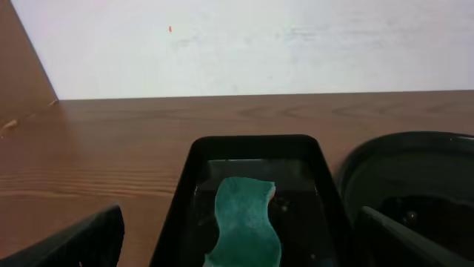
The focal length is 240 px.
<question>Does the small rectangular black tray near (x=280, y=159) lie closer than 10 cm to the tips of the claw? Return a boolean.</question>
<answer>false</answer>
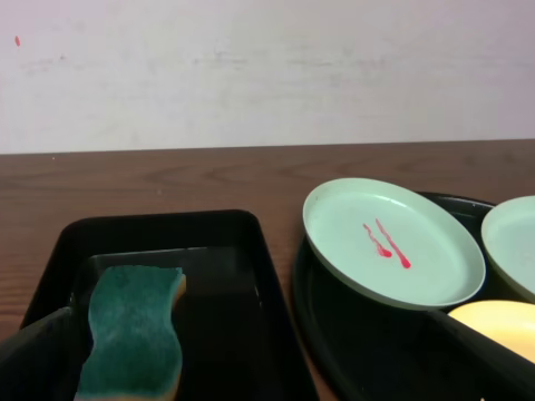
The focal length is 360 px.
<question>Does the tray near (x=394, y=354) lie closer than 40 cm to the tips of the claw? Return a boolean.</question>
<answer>true</answer>
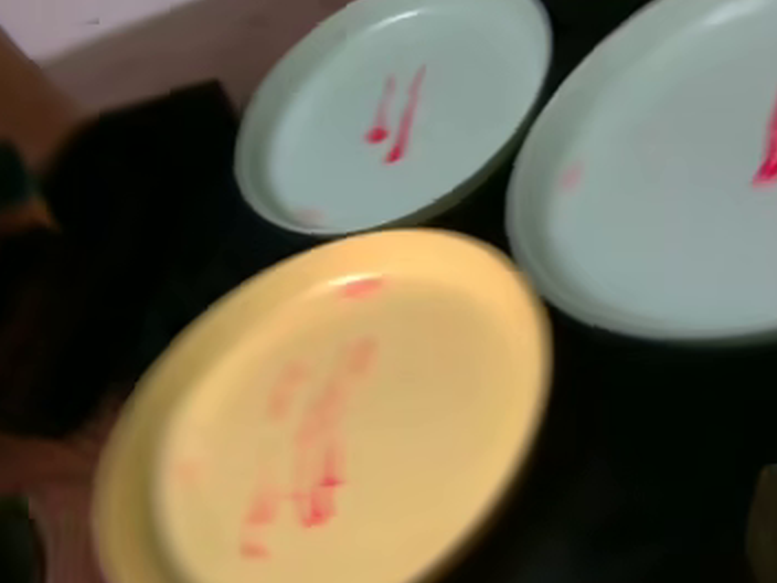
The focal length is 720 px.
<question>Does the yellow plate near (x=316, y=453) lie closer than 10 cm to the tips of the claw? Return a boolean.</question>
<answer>false</answer>
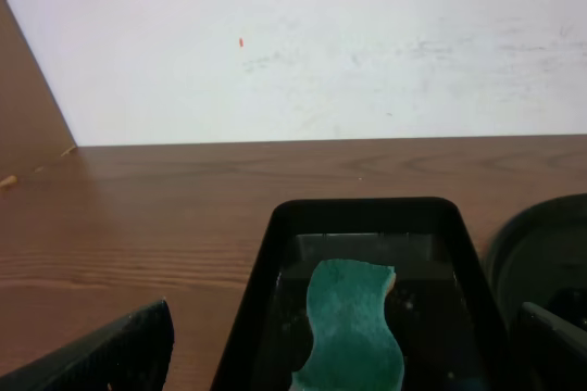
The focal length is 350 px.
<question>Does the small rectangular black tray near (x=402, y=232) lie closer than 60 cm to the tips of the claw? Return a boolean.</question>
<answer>true</answer>
